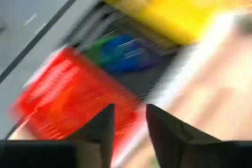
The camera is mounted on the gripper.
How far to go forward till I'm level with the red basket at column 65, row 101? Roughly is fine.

Roughly 13 centimeters ahead of the tips.

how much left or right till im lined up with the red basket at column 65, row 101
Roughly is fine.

About 10 centimeters to the left, I think.

